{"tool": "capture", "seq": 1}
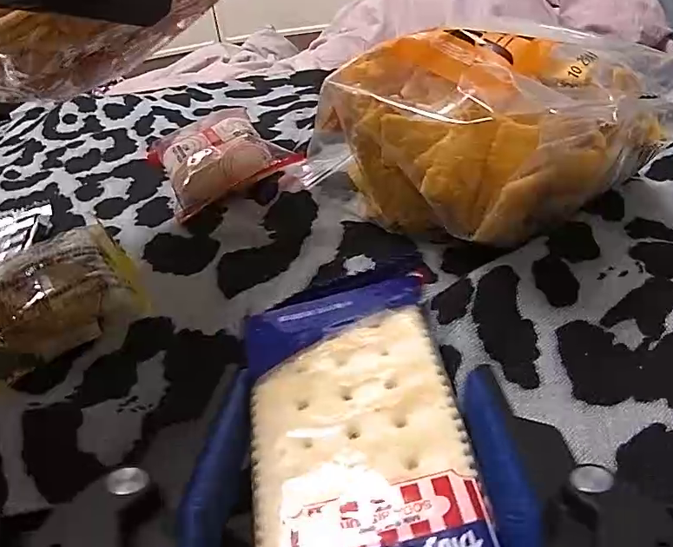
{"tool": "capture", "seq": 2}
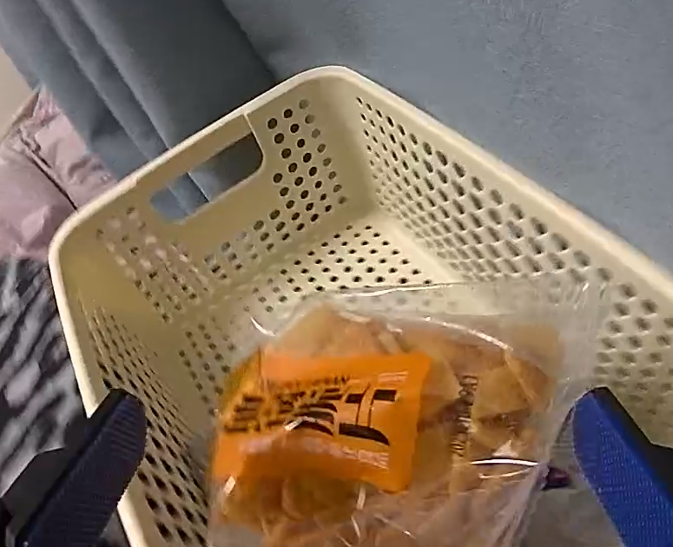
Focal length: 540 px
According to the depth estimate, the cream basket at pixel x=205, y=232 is 12.2 inches from the camera.
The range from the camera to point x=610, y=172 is 6.1 inches.
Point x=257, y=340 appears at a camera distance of 12.4 inches.
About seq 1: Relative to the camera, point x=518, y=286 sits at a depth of 6.1 inches.
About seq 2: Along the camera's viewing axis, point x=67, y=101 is 13.1 inches out.
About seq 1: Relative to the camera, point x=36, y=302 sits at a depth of 5.8 inches.
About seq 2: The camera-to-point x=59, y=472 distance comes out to 3.0 inches.
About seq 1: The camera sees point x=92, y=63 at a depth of 5.5 inches.
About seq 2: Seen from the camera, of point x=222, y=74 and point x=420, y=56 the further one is point x=222, y=74.
